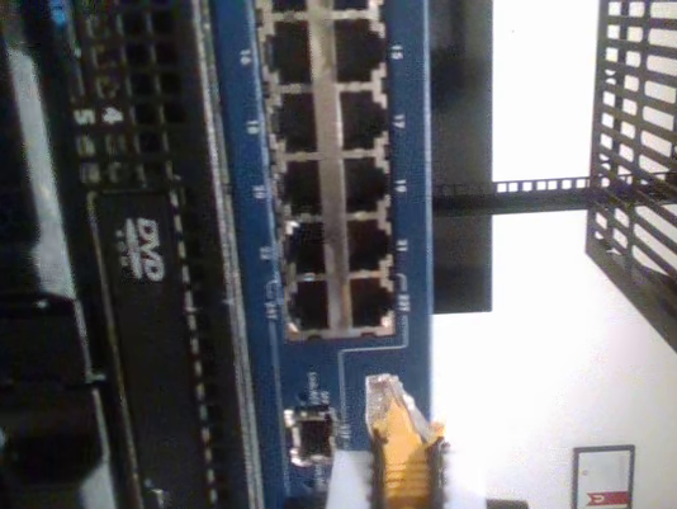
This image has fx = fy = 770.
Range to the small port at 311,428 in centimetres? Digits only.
19.2
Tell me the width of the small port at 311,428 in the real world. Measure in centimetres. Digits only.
1.1
